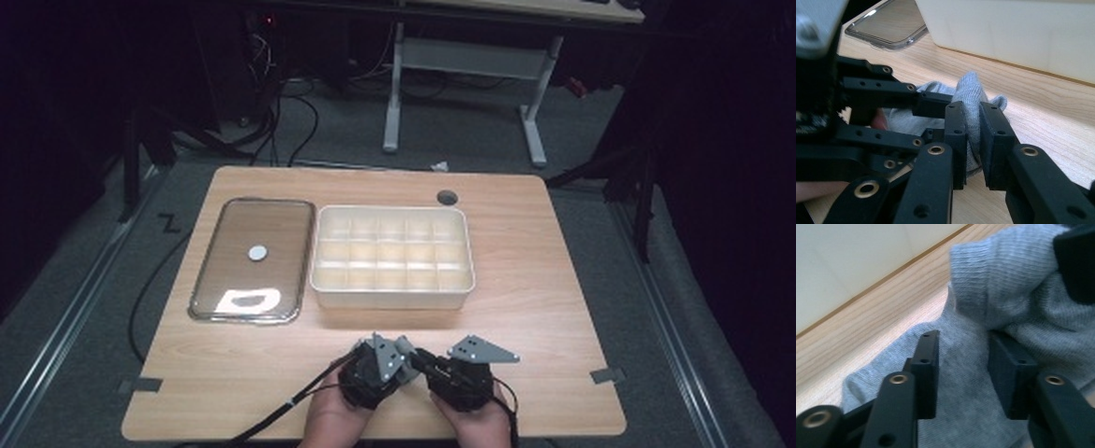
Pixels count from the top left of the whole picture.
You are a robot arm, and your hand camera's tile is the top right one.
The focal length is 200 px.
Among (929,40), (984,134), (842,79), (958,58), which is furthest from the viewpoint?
(929,40)

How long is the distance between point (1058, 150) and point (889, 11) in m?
0.41

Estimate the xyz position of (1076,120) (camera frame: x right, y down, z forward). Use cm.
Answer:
(10.2, 0.7, 15.3)

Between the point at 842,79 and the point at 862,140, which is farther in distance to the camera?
the point at 842,79

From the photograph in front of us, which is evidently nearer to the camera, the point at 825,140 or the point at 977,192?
the point at 825,140

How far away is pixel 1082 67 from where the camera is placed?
0.16m

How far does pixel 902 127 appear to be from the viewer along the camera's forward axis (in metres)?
0.18

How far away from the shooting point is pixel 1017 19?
165 millimetres

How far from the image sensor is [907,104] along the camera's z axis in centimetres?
15.4

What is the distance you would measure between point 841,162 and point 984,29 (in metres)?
0.17

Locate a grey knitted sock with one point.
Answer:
(969, 88)

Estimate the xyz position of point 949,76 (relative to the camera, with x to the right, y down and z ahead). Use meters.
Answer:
(0.004, -0.041, 0.233)

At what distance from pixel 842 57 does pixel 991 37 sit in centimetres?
13.5

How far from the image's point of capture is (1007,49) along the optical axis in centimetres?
19.7

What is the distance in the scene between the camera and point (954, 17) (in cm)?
21.3

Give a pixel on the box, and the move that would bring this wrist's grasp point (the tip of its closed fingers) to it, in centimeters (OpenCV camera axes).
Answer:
(1060, 42), offset (7.6, -6.1, 4.4)

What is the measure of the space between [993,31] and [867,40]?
244 millimetres

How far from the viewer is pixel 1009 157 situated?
7.2 centimetres

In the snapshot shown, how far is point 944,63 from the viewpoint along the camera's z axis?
25.1cm
